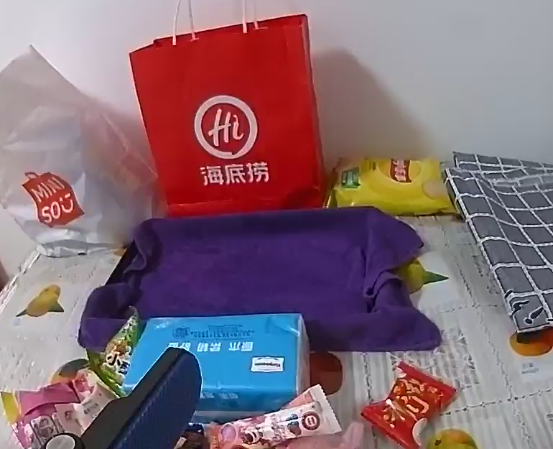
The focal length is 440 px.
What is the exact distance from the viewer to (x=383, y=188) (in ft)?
1.92

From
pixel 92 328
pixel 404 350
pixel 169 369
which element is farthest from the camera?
pixel 92 328

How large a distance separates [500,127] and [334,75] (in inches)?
10.97

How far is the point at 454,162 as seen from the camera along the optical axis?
66.2 centimetres

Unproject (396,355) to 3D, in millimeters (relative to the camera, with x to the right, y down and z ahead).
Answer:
(108, 123, 390)

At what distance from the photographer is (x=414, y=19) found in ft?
1.86

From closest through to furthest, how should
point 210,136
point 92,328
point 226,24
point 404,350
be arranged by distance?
point 404,350 → point 92,328 → point 210,136 → point 226,24

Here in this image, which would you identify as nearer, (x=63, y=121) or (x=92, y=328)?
(x=92, y=328)

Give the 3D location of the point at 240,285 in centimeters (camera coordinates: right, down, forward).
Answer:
(-4.4, 7.1, 51.8)

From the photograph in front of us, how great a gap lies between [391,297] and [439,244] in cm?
14.8

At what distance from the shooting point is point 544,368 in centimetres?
32.8

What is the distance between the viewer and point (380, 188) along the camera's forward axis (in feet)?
1.92

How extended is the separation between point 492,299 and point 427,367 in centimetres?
11.8

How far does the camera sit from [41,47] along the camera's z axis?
644 millimetres

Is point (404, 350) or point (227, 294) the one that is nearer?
point (404, 350)

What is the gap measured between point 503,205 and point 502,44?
25.5cm

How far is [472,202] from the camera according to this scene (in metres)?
0.50

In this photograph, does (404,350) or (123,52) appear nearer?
(404,350)

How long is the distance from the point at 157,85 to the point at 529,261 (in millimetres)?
490

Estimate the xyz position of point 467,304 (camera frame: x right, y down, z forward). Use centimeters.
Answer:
(19.4, 8.4, 42.0)

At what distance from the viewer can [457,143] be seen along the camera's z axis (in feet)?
2.13

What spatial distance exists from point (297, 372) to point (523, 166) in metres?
0.51

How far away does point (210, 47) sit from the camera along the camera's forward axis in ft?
1.62
